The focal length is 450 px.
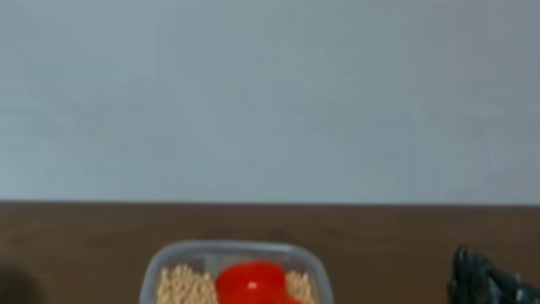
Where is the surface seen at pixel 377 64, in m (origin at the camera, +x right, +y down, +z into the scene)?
(0.143, -0.118, 0.632)

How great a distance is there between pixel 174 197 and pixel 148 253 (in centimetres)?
13.2

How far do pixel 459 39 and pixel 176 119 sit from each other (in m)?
0.396

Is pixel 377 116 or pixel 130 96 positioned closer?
pixel 130 96

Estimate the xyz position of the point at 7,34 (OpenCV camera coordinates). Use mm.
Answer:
(-339, -153, 545)

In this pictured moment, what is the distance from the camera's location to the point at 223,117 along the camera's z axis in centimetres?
62.7

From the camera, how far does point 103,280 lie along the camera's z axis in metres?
0.487

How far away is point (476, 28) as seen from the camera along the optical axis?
634 mm

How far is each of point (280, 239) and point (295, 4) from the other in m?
0.303

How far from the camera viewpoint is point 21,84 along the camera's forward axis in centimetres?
56.8

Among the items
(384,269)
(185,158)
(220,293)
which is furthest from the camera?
(185,158)

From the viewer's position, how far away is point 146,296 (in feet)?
1.182

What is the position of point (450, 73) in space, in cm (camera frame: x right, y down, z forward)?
(24.4, -10.8, 65.1)

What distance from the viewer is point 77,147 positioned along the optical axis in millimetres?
610

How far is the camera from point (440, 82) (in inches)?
25.73

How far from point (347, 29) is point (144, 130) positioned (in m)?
0.305

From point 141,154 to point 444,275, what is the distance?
1.359ft

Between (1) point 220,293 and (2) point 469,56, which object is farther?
(2) point 469,56

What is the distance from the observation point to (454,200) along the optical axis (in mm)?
724

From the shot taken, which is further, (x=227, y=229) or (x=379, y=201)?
(x=379, y=201)

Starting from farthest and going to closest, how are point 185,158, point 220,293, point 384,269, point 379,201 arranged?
point 379,201
point 185,158
point 384,269
point 220,293

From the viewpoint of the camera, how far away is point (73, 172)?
62.2 centimetres

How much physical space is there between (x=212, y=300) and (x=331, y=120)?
0.341 m
